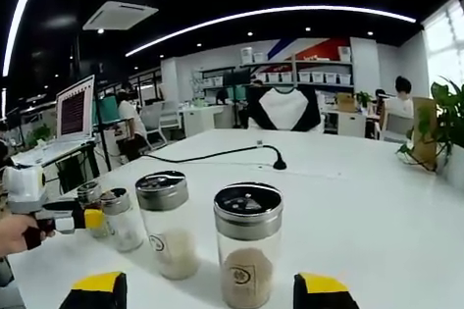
Hey, can you tell me if the small bottle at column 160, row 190 is narrower than 70 mm? (yes/no)
Answer: Yes
Going by the photo, to move the small bottle to where the white-filled jar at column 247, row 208 is, would you go right or left?
Answer: Right
